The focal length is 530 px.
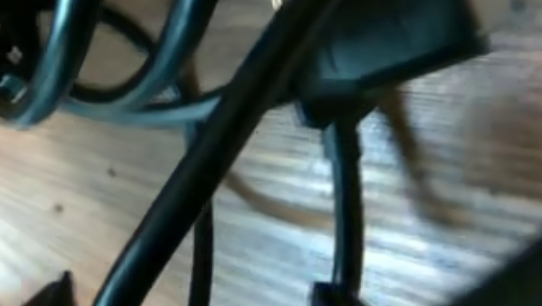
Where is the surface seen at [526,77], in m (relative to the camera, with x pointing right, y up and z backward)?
(0.040, 0.012, -0.089)

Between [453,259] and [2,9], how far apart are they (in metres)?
0.121

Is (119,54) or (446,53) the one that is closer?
(446,53)

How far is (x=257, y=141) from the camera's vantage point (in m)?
0.135

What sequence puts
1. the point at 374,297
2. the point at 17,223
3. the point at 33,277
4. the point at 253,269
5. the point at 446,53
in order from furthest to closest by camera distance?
the point at 33,277, the point at 17,223, the point at 253,269, the point at 374,297, the point at 446,53

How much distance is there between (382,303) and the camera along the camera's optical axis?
0.447 feet

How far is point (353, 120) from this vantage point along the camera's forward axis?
10.4cm

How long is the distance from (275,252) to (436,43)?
8.6 centimetres

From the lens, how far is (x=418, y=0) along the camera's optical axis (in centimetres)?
8.2

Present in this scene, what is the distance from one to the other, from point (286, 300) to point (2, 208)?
21.3cm

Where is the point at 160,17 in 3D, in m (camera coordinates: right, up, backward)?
(-0.029, 0.035, -0.133)

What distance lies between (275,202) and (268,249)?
1.9cm

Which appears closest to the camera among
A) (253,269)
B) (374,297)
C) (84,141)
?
(374,297)

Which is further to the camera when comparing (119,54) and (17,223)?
(17,223)

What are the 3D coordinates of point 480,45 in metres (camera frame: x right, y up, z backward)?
(0.030, 0.016, -0.081)

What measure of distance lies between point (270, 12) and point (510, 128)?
0.051m

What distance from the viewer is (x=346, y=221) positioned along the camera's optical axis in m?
0.115

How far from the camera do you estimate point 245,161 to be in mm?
141

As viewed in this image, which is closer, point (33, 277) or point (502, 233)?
point (502, 233)

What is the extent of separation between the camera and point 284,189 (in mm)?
137

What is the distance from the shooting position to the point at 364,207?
12.4 cm

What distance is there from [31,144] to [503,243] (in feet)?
0.630

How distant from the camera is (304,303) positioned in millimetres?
156
